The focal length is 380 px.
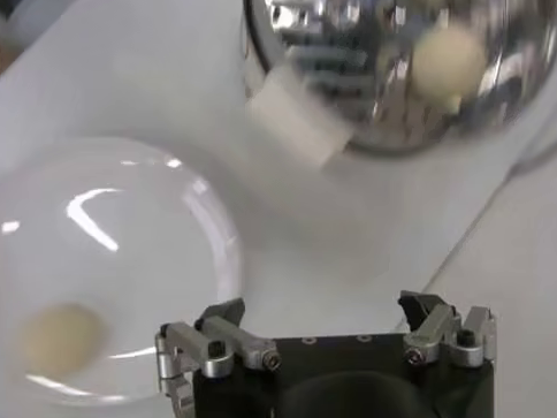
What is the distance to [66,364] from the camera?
0.47 metres

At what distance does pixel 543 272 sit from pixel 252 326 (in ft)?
1.62

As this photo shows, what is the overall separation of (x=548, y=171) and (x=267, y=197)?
1.526ft

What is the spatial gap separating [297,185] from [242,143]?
9.4 cm

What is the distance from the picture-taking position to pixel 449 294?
22.51 inches

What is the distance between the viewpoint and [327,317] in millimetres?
541

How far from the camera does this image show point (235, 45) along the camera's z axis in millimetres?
496

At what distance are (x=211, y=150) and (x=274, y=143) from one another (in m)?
0.08

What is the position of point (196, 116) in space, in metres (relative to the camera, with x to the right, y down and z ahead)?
(-0.104, -0.117, 0.492)

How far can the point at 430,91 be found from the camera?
0.37 metres

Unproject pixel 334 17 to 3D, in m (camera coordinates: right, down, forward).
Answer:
(0.055, -0.187, 0.369)

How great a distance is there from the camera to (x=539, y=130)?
57.9cm

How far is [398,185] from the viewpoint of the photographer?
21.83 inches

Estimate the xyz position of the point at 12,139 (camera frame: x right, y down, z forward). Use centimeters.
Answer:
(-30.3, -7.8, 45.1)

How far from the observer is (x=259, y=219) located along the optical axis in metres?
0.52

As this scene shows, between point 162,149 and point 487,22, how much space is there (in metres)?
0.40

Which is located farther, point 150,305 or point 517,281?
point 517,281

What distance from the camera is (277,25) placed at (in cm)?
35.8

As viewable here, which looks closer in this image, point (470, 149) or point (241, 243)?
point (241, 243)

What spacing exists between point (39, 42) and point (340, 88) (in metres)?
0.35
